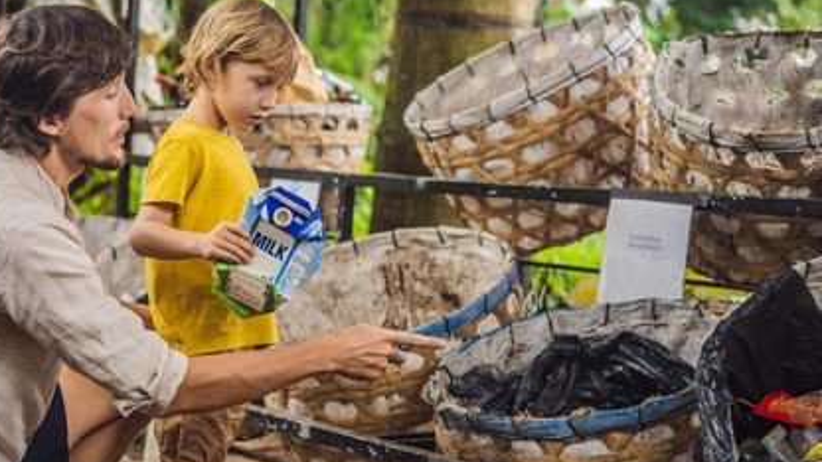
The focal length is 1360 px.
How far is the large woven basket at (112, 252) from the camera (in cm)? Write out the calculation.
Edges: (103, 215), (128, 300)
Actual size ≈ 36.1 cm
Apparent size = √((128 - 103)² + (300 - 215)²) = 89 px
Distance = focal length × actual size / apparent size = 1360 × 36.1 / 89 = 551.6 cm
